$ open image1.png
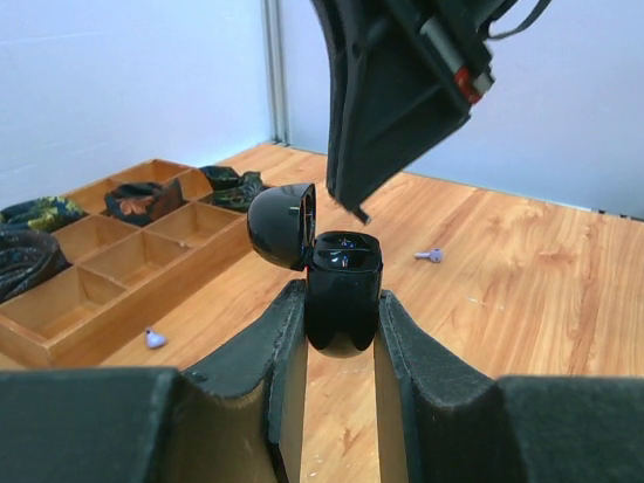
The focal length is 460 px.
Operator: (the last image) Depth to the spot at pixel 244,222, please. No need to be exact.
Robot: About 552 millimetres.
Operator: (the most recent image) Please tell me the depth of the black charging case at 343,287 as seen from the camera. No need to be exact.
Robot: About 115 millimetres.
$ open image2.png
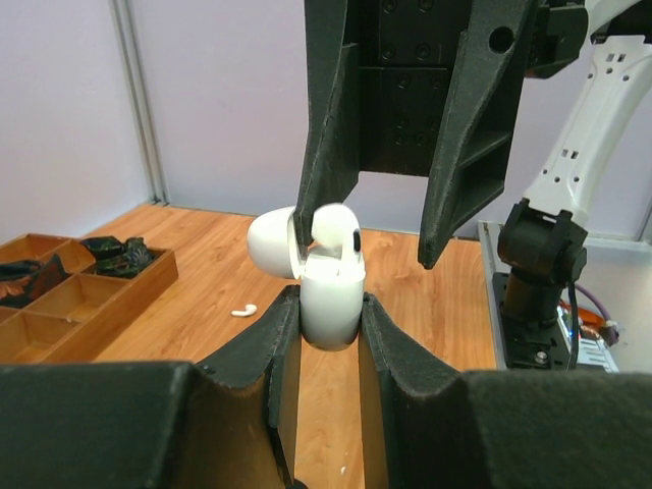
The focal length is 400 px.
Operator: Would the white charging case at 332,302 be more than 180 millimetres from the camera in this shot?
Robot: No.
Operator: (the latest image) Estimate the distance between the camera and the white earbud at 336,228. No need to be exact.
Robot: About 130 millimetres.
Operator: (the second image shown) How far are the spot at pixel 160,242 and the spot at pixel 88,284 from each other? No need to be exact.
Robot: About 196 millimetres.
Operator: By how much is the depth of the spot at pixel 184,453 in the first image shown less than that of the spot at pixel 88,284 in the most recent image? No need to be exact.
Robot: 476 millimetres.
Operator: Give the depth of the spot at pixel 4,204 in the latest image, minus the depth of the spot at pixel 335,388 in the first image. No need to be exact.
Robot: 227 millimetres.
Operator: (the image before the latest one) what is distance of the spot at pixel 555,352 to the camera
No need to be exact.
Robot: About 409 millimetres.
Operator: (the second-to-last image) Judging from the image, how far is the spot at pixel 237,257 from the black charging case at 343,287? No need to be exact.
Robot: About 457 millimetres.
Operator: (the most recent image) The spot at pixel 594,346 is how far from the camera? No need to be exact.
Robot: About 471 millimetres.
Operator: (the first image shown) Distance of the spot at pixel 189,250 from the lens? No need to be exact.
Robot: About 492 millimetres.
